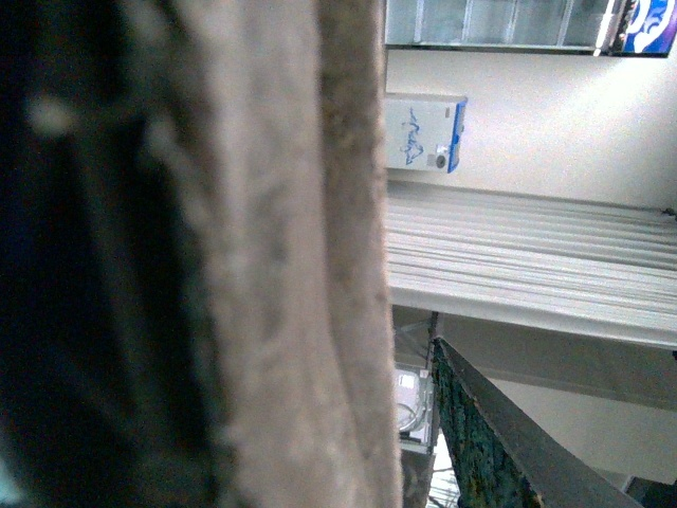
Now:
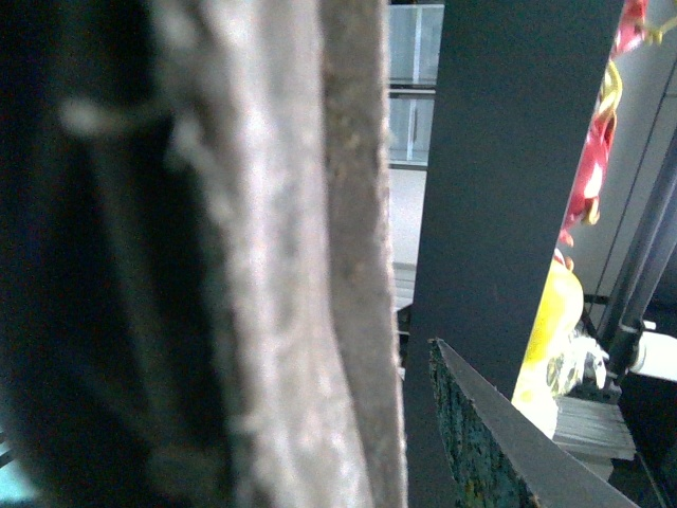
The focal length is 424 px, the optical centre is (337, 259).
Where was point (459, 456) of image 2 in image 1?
on the gripper
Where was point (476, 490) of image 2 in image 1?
on the gripper
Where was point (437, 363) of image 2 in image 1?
on the gripper
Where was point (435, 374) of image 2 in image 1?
on the gripper
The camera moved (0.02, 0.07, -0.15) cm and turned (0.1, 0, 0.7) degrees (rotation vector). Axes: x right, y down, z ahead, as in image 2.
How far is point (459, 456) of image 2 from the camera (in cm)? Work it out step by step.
Match in image 1: it moves with the camera, so can't triangulate
Depth ≈ 8.3 cm
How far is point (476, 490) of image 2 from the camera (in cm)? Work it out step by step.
Match in image 1: it moves with the camera, so can't triangulate
Depth ≈ 7.6 cm
